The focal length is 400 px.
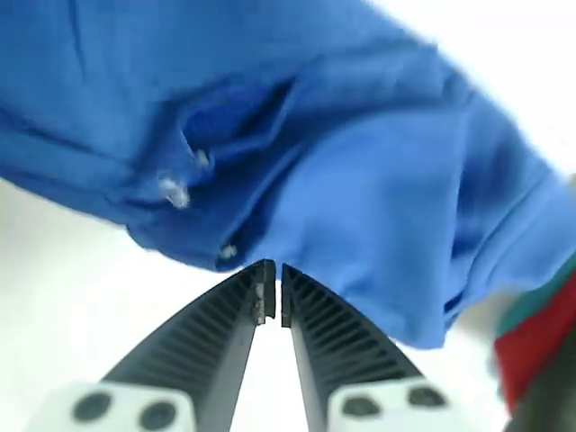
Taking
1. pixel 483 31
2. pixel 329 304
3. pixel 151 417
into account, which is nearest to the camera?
pixel 151 417

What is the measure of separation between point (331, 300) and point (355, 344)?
0.065ft

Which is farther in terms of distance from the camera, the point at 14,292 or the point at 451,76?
the point at 14,292

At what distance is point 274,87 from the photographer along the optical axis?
15.3 centimetres

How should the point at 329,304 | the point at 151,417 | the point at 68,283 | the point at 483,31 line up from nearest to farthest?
the point at 151,417, the point at 329,304, the point at 483,31, the point at 68,283

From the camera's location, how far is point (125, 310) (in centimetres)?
19.4

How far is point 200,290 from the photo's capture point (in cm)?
19.0

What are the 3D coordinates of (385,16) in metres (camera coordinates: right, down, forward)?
(0.032, -0.073, 0.148)

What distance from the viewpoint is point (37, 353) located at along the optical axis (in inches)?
8.02

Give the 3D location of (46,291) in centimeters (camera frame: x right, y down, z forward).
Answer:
(-11.7, 3.5, 19.1)

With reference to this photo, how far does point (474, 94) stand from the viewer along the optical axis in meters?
0.155

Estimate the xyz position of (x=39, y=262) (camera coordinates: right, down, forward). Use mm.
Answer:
(-117, 21, 185)

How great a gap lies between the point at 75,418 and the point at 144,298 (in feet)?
0.417

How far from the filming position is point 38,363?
0.206m

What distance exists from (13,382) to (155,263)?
109mm

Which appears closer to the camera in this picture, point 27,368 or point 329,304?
point 329,304

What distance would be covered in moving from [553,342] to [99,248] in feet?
0.636

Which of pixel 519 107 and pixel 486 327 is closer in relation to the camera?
pixel 519 107

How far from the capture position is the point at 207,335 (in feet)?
0.318

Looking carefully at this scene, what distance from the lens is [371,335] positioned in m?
0.097

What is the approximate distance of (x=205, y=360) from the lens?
8.9cm

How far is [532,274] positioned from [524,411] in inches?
2.15

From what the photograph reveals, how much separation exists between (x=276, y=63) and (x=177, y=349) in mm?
108
